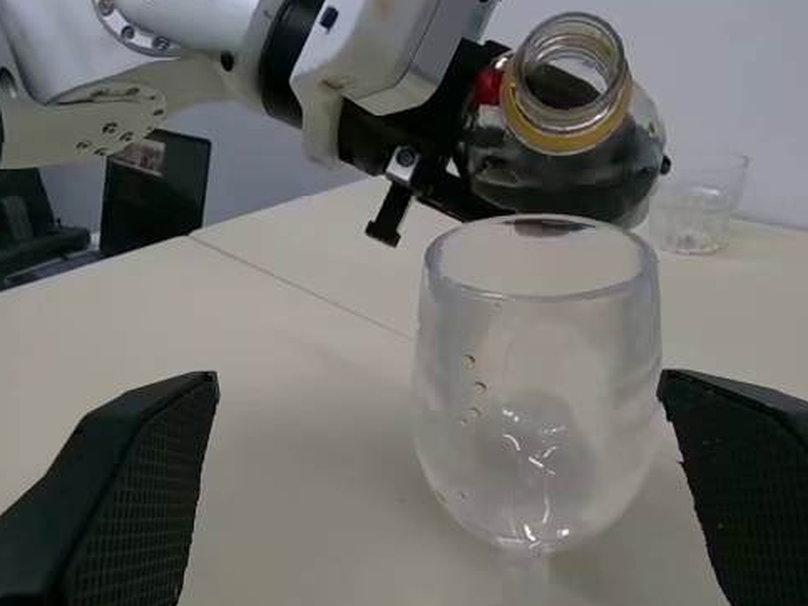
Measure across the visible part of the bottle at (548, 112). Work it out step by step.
Real size ≈ 6.2 cm
Edges: (470, 101), (662, 128)
Size in the image = √((662 − 470)² + (128 − 101)²) = 194 px
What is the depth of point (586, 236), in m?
0.186
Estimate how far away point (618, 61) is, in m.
0.165
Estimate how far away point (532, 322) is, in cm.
15.5
